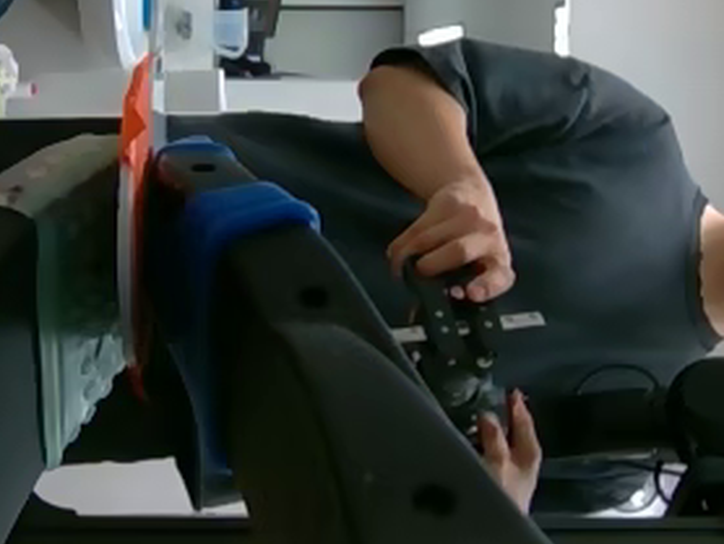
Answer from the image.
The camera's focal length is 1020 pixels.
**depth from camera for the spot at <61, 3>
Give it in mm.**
2519 mm, roughly.

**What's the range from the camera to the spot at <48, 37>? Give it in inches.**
The spot at <48, 37> sits about 99.5 in away.

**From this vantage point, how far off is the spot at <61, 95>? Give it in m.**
About 2.544 m from the camera.

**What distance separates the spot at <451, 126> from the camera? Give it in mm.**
1040 mm.

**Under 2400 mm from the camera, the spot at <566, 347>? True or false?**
True

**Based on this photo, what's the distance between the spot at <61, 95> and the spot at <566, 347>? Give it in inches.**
Best guess: 70.1 in.

